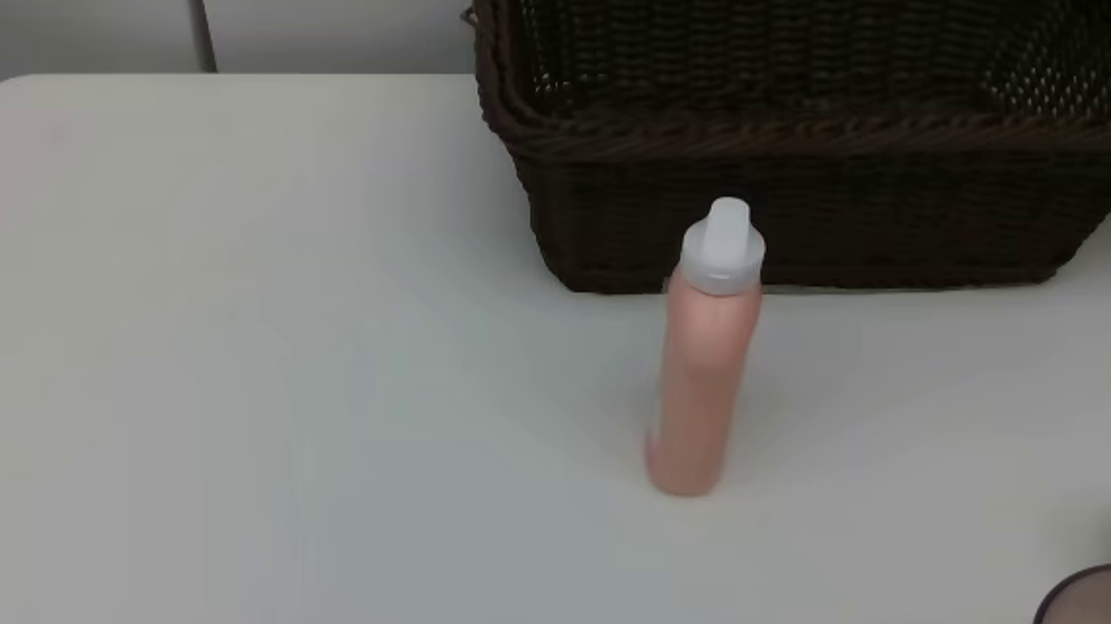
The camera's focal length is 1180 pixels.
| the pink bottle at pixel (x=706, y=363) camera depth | 41.1 cm. |
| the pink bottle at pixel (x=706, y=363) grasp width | 2.9 cm. |
